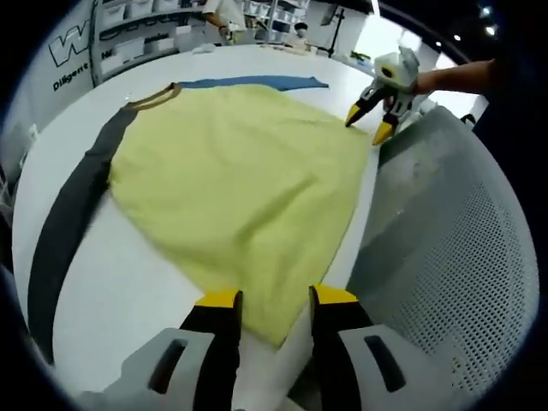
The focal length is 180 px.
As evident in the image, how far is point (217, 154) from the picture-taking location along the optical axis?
0.198 meters

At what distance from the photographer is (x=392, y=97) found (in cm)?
27.3

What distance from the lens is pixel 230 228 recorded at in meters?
0.149

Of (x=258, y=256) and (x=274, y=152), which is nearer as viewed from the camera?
(x=258, y=256)

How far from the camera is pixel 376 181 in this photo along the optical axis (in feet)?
0.784

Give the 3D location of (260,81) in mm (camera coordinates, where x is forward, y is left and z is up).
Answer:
(387, 44, 315)

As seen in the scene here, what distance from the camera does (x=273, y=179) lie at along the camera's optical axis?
19.1 centimetres

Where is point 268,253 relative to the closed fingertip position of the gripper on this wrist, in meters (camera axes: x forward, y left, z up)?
(0.020, 0.005, 0.011)

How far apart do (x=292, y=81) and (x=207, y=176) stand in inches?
16.86

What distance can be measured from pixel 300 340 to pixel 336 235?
101 millimetres

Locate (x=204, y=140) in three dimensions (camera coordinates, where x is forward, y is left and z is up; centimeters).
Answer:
(20.9, 9.4, 8.2)

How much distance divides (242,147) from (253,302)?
0.172 meters

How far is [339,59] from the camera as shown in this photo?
7.616 feet

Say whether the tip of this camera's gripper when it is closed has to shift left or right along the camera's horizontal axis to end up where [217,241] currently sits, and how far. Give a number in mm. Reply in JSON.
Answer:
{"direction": "left", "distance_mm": 47}

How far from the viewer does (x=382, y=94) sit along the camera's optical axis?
0.277 m

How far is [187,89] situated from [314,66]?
0.751m

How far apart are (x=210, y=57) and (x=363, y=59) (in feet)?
11.891

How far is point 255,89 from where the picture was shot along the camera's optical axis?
1.054 feet

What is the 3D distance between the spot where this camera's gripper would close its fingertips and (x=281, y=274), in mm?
13

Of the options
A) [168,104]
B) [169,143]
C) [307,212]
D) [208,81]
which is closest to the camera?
[307,212]

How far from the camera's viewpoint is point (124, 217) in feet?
0.428

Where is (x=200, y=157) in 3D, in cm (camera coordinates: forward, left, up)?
(19.1, 8.9, 5.5)

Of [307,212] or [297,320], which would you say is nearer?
[297,320]

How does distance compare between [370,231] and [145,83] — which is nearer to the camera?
[370,231]

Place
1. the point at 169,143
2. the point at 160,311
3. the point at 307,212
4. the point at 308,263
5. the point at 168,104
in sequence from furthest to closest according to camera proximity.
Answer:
the point at 168,104
the point at 169,143
the point at 307,212
the point at 308,263
the point at 160,311

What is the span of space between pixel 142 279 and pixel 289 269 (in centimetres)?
12.3

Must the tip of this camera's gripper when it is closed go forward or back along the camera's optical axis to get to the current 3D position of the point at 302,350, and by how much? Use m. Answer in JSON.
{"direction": "back", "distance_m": 0.022}
